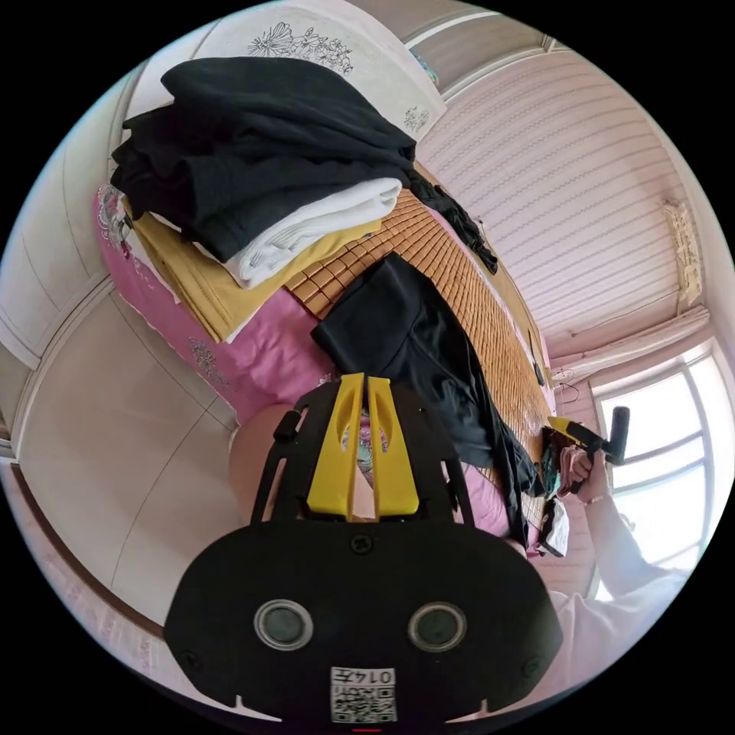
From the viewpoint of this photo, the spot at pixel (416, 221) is 0.648 m away.
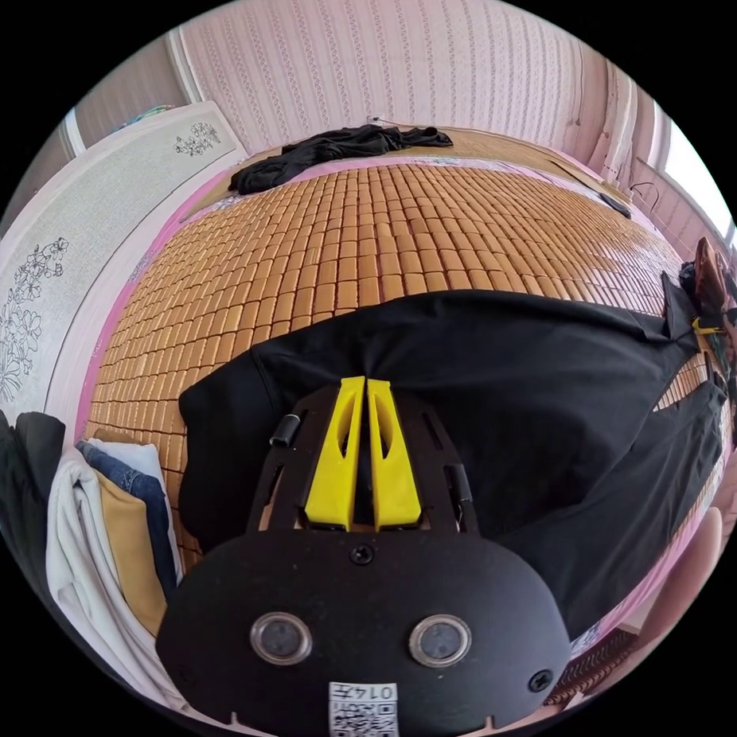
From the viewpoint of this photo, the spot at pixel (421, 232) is 0.282 m away.
